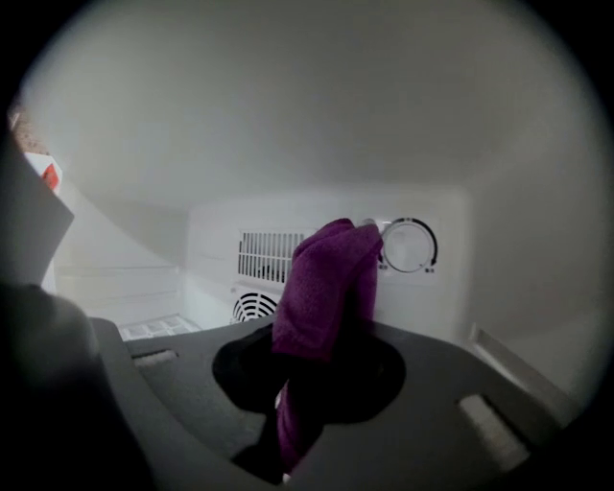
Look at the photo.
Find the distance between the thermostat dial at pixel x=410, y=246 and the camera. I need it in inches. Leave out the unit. 3.6
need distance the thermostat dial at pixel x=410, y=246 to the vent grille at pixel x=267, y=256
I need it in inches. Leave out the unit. 4.7
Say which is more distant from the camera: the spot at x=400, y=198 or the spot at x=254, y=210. spot at x=254, y=210
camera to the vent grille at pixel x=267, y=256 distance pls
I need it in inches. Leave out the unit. 5.2
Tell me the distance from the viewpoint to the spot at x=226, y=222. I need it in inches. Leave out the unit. 6.1
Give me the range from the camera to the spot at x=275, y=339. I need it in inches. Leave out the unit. 2.7
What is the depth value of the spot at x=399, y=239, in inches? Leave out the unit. 3.7
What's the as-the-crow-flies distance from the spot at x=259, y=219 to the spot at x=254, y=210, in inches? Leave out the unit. 0.5
